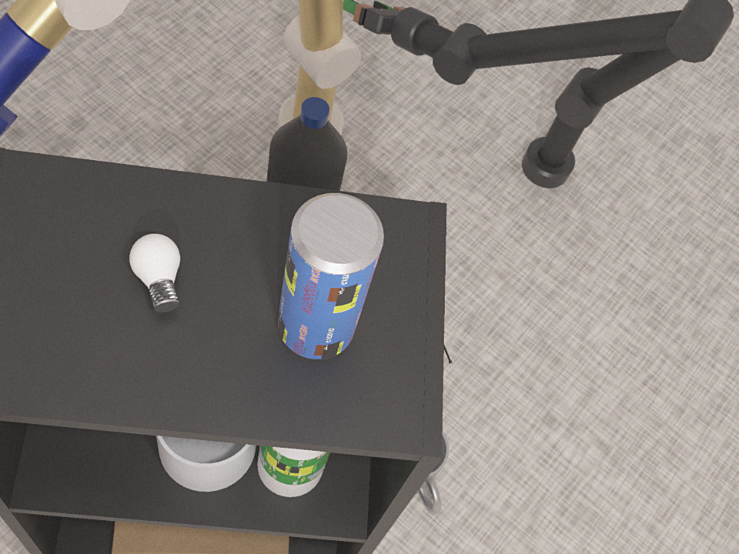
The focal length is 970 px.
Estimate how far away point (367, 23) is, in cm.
130.6
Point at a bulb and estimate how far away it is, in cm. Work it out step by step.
Location: (157, 268)
Edges: (154, 234), (154, 308)
Size in the image = 308 − 234 = 74 px
Real size ≈ 5.0 cm
Distance from the camera = focal length × real size ÷ size in the image = 970 × 5.0 ÷ 74 = 65.5 cm
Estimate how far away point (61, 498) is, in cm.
83.8
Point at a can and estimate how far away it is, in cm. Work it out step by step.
Location: (328, 274)
Edges: (286, 263), (367, 289)
Size in the image = √((367 − 286)² + (289 − 263)²) = 85 px
Real size ≈ 5.0 cm
Distance from the camera = focal length × real size ÷ size in the image = 970 × 5.0 ÷ 85 = 57.1 cm
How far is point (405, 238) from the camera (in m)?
0.707
